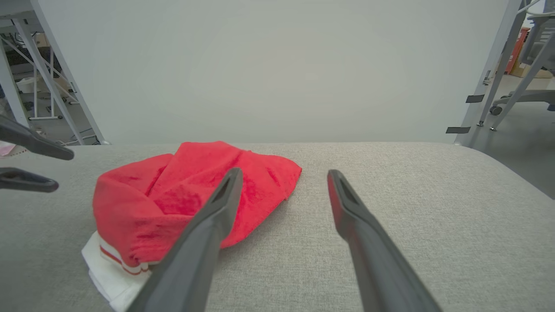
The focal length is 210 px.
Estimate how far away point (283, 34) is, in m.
0.517
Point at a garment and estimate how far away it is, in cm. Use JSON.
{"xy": [153, 192], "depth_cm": 20.3}
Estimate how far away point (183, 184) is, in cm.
19.6
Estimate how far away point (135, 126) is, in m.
0.711
